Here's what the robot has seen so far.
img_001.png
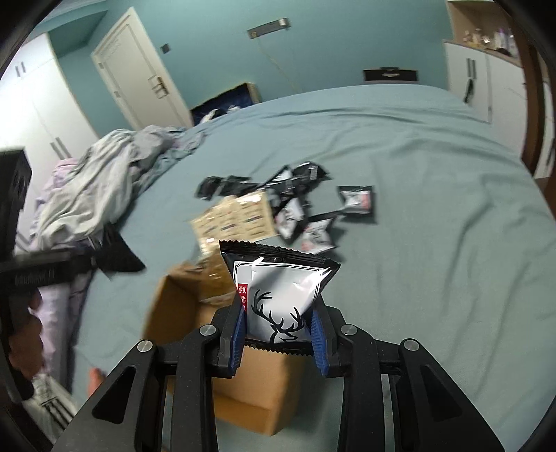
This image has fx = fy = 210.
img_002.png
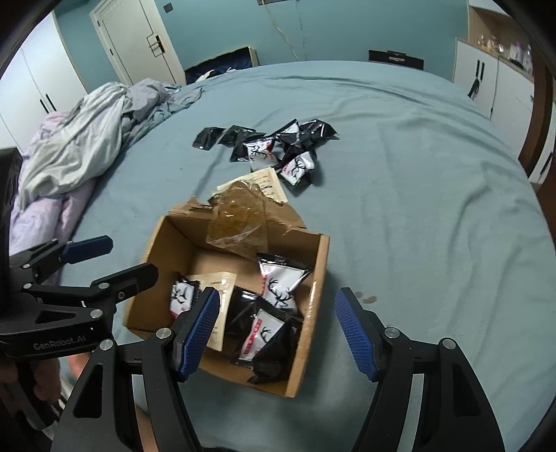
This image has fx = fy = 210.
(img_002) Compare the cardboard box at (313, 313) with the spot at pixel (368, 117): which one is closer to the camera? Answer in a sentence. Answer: It's the cardboard box at (313, 313).
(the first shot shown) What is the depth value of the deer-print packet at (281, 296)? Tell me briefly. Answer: Close to 3.8 inches.
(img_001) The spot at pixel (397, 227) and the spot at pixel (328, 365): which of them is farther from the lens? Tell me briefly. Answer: Probably the spot at pixel (397, 227).
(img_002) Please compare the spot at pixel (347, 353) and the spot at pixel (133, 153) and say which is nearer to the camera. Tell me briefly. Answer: Going with the spot at pixel (347, 353).
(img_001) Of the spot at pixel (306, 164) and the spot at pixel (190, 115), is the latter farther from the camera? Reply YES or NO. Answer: YES
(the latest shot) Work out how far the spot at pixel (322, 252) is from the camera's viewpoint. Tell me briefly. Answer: Close to 6.5 inches.
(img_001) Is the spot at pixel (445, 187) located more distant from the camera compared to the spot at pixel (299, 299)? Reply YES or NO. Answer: YES
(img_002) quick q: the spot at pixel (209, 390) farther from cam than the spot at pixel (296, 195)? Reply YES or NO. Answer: NO
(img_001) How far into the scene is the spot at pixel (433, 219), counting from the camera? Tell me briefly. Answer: About 9.9 inches from the camera.
